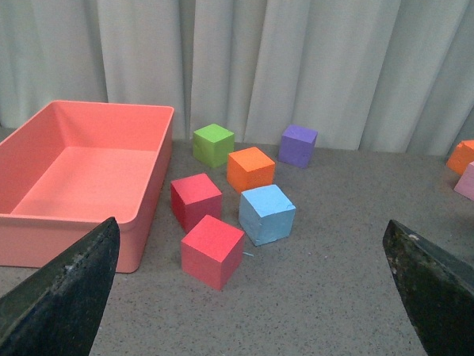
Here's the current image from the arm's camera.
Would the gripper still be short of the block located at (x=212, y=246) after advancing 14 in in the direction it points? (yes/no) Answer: no
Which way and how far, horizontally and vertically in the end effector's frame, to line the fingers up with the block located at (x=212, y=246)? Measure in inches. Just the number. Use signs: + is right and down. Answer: (-0.7, 8.1)
